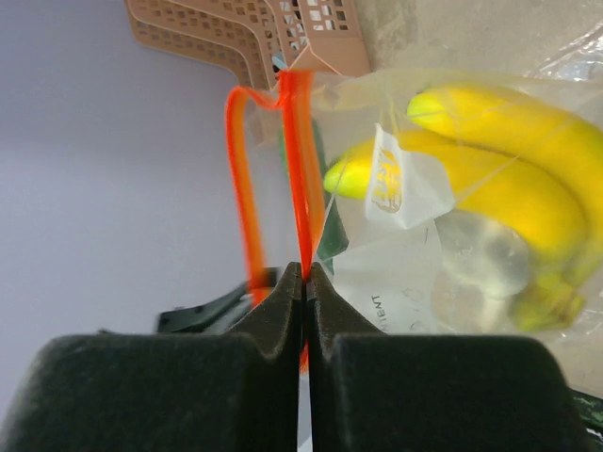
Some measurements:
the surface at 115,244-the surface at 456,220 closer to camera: the surface at 456,220
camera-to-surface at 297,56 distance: 57.9 centimeters
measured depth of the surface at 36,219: 63.5 centimeters
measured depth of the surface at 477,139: 23.4 centimeters
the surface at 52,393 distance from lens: 3.2 centimeters
